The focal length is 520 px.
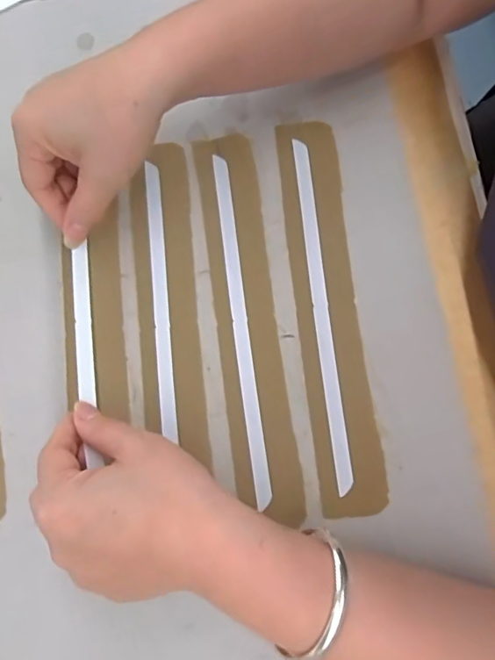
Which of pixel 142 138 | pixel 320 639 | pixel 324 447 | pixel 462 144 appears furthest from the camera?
pixel 462 144

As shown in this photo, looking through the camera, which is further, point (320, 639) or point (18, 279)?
point (18, 279)

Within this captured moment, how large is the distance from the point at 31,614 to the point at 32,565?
0.027 metres

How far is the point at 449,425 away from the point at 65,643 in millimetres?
262

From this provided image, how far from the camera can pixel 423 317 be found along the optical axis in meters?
0.336

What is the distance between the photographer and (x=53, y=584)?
310mm

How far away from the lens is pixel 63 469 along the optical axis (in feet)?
0.835

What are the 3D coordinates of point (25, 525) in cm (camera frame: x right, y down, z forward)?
(-13.6, 11.9, 31.8)

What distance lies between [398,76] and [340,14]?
0.086 meters

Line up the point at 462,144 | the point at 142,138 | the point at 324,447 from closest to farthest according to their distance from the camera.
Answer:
the point at 142,138
the point at 324,447
the point at 462,144

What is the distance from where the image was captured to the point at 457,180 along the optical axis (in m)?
0.353

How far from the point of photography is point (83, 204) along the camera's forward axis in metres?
0.314

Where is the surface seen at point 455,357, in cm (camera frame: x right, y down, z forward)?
(13.2, 1.8, 33.2)

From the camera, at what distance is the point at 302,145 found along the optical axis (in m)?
0.362

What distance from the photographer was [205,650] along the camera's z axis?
0.300 meters

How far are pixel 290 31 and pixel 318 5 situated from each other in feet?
0.067

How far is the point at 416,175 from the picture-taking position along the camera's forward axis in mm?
357

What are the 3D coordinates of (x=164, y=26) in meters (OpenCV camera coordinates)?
(-0.045, -0.166, 0.284)

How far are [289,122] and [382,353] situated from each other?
0.175m

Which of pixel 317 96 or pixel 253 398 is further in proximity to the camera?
pixel 317 96

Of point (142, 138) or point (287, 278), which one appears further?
point (287, 278)

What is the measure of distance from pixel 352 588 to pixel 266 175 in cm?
26.2

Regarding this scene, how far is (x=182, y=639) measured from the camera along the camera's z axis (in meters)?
0.301
